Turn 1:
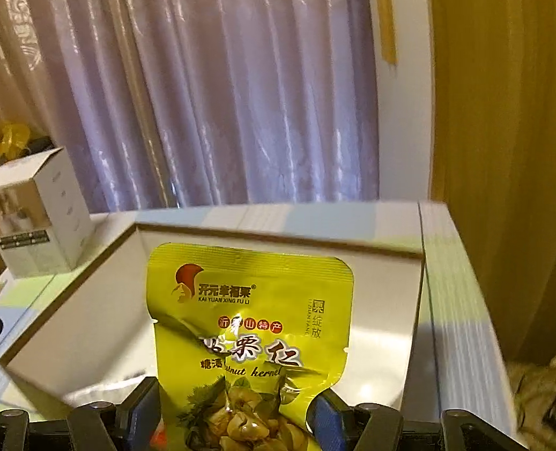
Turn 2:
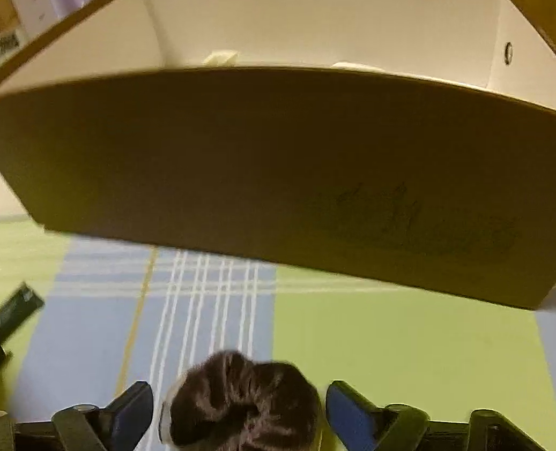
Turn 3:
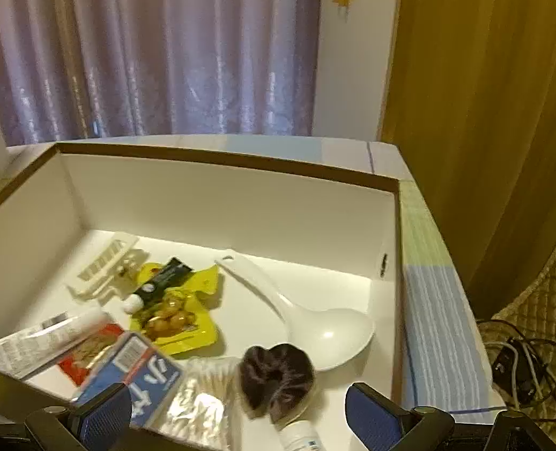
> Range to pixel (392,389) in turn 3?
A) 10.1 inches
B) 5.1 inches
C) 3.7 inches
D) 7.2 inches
D
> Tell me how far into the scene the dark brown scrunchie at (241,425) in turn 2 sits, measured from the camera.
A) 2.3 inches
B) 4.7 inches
B
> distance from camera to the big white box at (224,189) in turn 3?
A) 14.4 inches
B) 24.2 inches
A
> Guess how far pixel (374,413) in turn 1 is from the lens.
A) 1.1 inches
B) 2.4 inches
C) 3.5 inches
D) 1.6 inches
C
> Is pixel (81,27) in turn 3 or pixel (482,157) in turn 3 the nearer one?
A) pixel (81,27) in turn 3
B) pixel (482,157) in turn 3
B
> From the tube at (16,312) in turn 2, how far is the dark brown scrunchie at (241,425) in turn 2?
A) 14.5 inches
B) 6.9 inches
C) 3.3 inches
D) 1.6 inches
B
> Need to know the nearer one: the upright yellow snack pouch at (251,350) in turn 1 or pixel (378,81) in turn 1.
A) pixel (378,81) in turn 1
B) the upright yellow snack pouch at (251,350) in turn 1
B
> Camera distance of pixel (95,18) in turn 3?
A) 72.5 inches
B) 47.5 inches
B
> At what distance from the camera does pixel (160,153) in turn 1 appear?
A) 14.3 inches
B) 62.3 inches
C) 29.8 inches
B
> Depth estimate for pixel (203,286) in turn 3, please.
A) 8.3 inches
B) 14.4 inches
B
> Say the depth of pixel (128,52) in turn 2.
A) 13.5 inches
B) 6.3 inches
A
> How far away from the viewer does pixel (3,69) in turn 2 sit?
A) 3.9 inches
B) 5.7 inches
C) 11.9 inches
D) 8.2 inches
D
